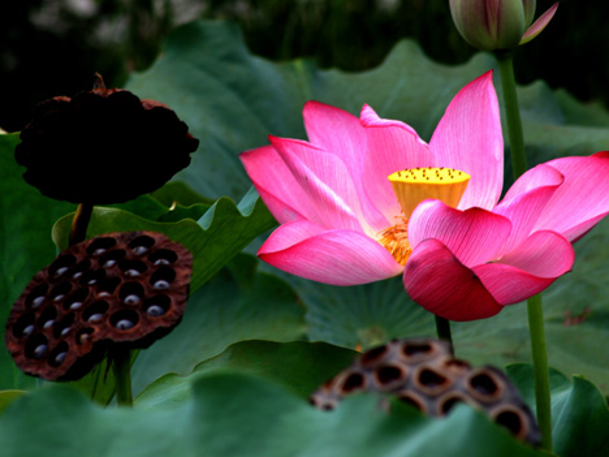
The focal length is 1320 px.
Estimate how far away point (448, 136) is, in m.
0.914
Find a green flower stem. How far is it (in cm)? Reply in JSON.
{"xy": [534, 301], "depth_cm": 82.4}
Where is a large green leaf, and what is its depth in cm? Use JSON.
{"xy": [186, 229], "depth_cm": 92.3}
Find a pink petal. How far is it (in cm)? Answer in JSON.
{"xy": [328, 254], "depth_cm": 78.7}
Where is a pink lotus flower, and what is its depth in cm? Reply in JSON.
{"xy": [428, 220], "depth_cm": 78.6}
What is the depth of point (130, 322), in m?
0.676
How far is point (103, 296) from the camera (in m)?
0.683
